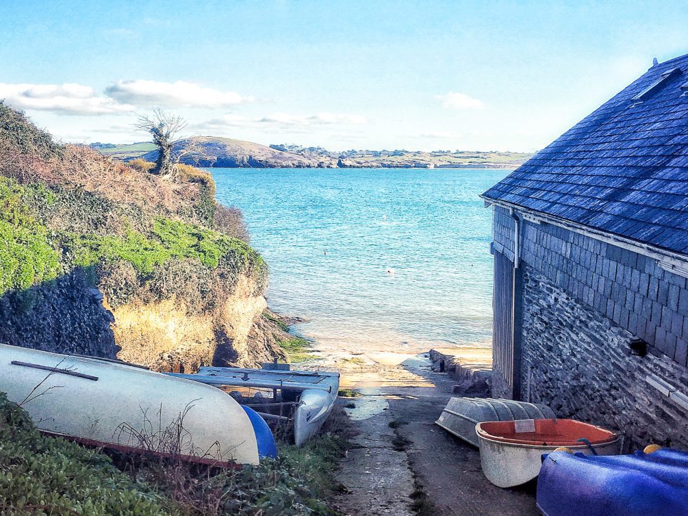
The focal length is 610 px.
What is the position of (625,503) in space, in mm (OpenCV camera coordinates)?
(2328, 2031, 5072)

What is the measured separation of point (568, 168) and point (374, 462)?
6.02 metres

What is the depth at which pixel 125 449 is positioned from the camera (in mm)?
6432

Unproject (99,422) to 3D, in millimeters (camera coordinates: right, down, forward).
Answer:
(-2648, 1784, 6619)

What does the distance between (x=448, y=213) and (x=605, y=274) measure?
6712 cm

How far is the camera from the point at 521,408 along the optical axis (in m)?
9.43

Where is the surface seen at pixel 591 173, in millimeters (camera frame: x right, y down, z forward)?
(3857, -1316, 9539)

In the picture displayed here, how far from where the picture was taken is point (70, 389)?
6898mm

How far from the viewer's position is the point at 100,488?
15.6 feet

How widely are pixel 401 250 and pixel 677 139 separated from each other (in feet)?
126

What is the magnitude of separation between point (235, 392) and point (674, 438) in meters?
7.15

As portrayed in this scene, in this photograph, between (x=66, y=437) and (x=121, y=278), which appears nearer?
(x=66, y=437)

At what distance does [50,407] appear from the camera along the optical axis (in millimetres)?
6652

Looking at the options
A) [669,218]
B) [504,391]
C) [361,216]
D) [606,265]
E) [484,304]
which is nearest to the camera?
[669,218]

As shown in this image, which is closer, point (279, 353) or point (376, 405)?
point (376, 405)

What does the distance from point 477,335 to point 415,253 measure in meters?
20.7

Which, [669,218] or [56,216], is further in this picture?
[56,216]

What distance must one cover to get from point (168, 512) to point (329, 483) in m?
3.05

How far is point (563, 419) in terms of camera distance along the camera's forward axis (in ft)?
28.1

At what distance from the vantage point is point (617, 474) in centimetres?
536

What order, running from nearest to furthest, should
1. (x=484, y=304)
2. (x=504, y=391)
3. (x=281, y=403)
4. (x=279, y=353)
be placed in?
(x=281, y=403) < (x=504, y=391) < (x=279, y=353) < (x=484, y=304)

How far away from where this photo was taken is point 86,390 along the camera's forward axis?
6.92 m

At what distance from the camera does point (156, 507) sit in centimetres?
466
